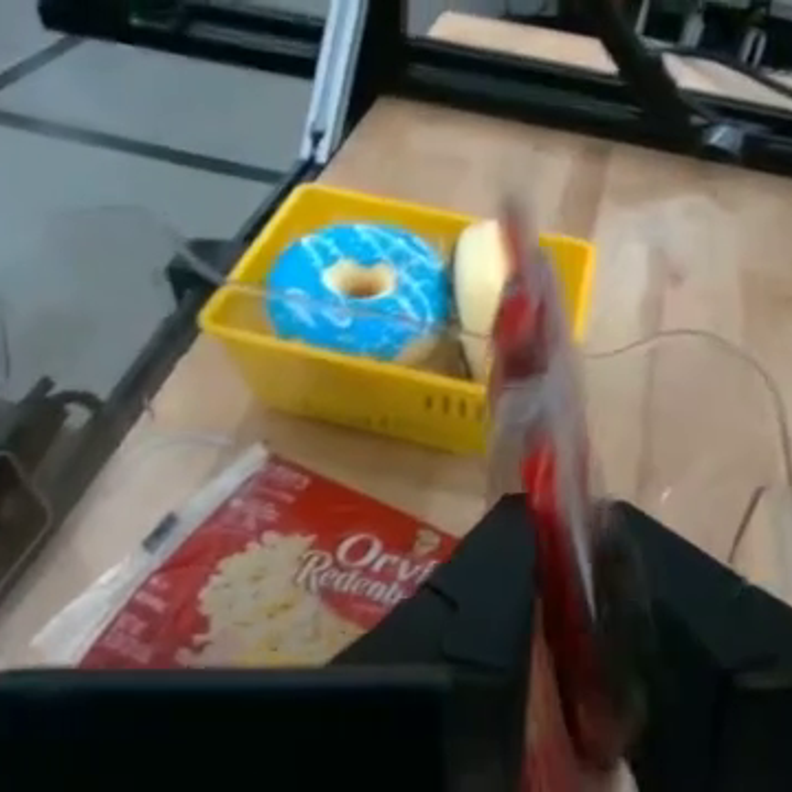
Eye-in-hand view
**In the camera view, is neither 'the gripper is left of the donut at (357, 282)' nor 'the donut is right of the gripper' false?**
no

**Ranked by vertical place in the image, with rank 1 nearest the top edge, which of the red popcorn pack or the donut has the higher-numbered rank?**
the red popcorn pack

